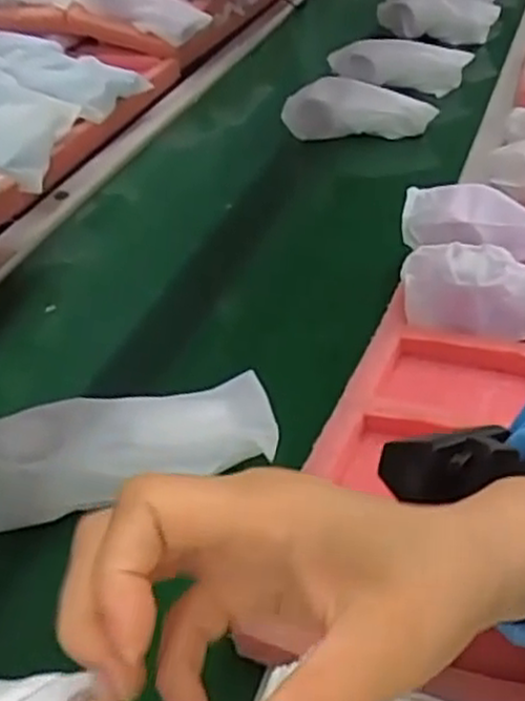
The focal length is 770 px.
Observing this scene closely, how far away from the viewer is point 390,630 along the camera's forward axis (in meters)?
0.201

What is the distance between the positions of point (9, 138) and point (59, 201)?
0.290 ft

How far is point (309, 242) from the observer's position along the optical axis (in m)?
1.005

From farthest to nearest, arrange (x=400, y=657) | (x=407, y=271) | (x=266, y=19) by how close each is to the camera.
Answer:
(x=266, y=19)
(x=407, y=271)
(x=400, y=657)

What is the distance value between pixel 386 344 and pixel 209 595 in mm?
340

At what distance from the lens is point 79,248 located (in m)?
0.976

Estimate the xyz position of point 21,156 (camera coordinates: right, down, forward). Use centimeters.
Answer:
(-26.1, -21.5, 88.2)

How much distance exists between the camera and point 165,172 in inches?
42.35

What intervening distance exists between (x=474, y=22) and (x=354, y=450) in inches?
32.25

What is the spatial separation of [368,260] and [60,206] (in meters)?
0.392

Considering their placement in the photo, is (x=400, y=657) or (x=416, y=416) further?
(x=416, y=416)

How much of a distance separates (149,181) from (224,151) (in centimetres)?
18.0

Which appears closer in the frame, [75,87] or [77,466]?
[77,466]

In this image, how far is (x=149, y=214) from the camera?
1034mm

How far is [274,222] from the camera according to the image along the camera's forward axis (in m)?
0.982

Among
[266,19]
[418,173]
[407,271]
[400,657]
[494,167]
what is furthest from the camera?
[266,19]

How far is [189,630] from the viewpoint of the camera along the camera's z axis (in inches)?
9.77

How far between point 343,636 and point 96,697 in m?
0.066

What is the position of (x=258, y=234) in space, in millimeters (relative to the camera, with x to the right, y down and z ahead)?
(-2, -150, 994)

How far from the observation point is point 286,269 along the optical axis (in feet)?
3.364

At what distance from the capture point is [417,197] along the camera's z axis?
0.634 metres

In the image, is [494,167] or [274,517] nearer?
[274,517]

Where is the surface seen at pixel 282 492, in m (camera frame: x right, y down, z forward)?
(0.006, 0.039, 0.216)
